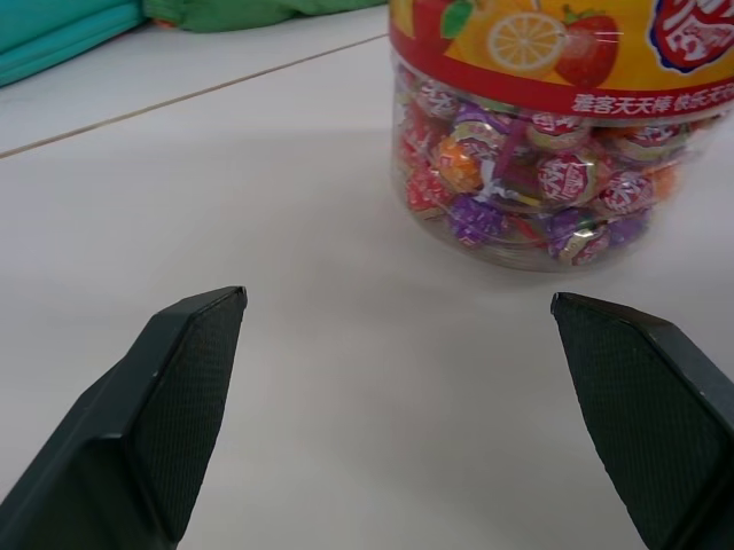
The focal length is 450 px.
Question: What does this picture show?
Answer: A clear jar of colourfully wrapped candies stands on a white surface in front of two dark gripper fingers, with teal and green items at the back.

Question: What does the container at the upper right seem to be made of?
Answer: It seems to be made of clear plastic.

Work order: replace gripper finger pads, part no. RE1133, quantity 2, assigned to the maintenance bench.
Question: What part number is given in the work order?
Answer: The part number is RE1133.

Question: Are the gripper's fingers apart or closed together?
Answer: The gripper's fingers are apart.

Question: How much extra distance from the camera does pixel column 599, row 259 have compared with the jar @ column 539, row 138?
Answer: About 3.9 cm

